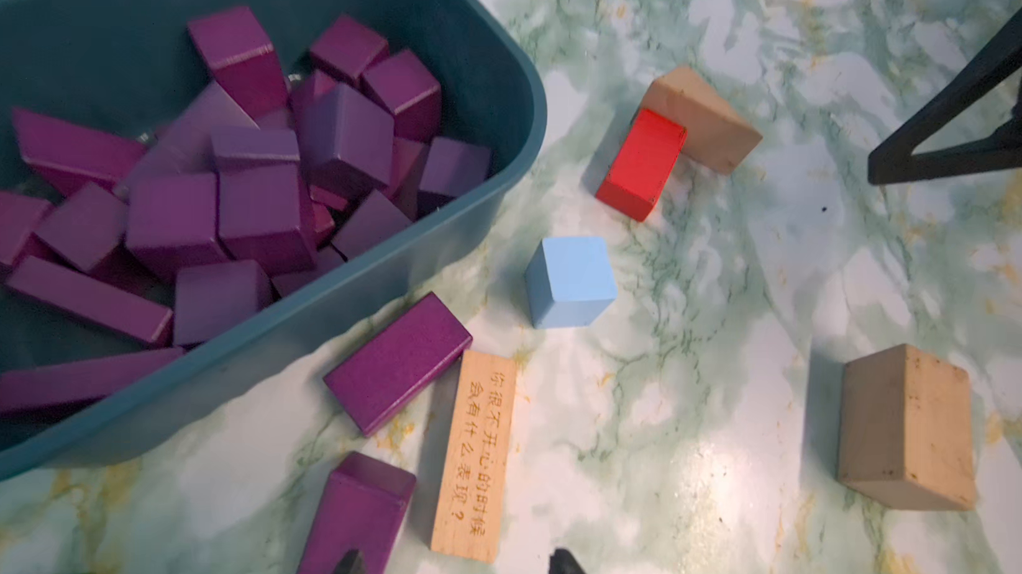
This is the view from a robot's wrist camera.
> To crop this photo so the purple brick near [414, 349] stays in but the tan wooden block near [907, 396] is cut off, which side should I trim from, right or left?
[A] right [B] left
A
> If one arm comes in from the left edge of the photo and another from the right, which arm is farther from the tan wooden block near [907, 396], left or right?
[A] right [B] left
B
